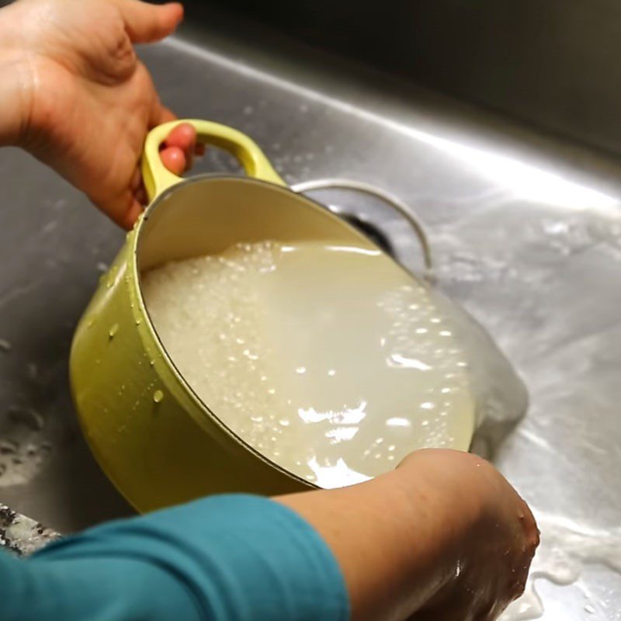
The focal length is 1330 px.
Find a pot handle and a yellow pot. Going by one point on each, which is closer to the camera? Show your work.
Pot handle: at (207, 137), depth ≈ 79.4 cm
Yellow pot: at (135, 356), depth ≈ 65.6 cm
Compare the depths: 65.6 < 79.4
Answer: yellow pot
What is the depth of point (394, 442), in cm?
73.0
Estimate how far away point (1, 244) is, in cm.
90.3
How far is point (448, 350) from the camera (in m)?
0.78
